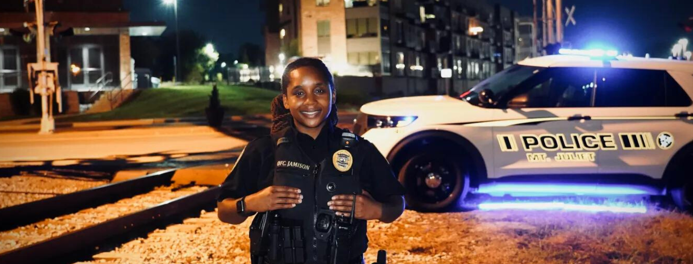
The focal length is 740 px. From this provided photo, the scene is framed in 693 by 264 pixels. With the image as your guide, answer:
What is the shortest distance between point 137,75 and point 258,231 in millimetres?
46517

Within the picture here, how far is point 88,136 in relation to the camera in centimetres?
2200

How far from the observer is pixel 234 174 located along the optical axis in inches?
115

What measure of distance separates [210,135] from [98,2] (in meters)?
28.7

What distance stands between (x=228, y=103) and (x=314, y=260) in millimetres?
35832

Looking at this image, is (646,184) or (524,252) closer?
(524,252)

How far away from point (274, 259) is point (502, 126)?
5381mm

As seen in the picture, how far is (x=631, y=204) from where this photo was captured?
826 centimetres

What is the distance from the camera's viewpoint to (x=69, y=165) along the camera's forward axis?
1378 centimetres

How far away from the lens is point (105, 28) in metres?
43.5

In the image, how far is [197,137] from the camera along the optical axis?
2071 cm

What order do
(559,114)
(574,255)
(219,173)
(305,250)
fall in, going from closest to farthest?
1. (305,250)
2. (574,255)
3. (559,114)
4. (219,173)

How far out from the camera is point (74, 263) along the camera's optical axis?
245 inches

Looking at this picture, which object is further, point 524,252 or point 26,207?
point 26,207

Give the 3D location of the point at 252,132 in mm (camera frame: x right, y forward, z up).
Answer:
(-2832, 22282, -23)

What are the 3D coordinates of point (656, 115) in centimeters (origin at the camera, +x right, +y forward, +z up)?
(326, 774, 17)

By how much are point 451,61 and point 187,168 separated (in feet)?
84.9

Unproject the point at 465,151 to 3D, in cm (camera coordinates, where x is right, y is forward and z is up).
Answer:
(125, 780, -20)

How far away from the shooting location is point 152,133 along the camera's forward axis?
22925 millimetres

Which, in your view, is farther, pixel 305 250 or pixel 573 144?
pixel 573 144

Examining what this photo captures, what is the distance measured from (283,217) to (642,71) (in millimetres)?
6251

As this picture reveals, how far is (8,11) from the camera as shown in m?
45.5

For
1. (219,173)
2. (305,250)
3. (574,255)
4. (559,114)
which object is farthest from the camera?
(219,173)
